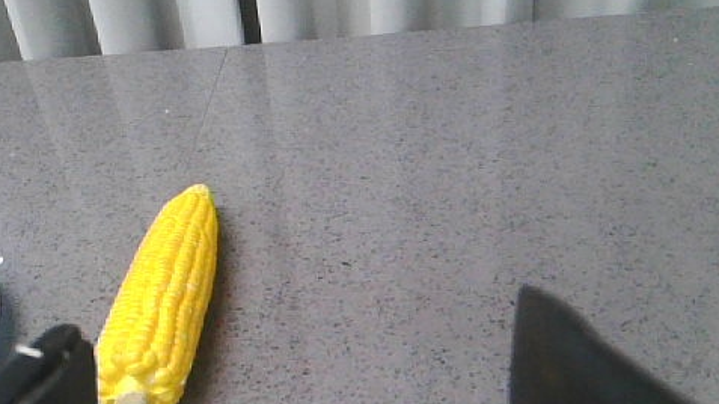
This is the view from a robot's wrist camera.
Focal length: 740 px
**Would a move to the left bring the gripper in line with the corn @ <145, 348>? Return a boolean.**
True

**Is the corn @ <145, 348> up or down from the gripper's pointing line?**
down

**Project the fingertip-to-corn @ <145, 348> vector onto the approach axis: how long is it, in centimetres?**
20.0

